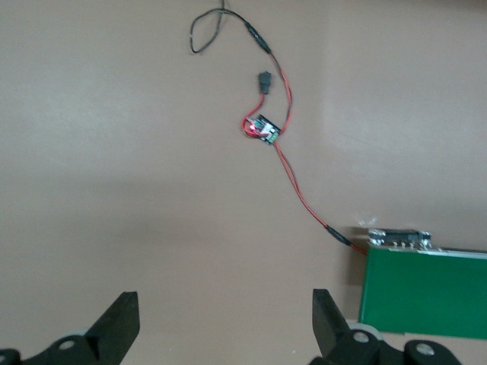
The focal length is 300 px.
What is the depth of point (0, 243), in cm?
57.6
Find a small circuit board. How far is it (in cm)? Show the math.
Location: (269, 131)
Endpoints: (252, 120), (275, 138)
Apparent size = √((275 − 252)² + (138 − 120)²) = 29 px
Physical size ≈ 5.2 cm
Distance from the camera = focal length × physical size ÷ apparent size = 300 × 5.2 ÷ 29 = 53.8 cm
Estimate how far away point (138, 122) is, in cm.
54.7
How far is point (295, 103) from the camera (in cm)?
54.0
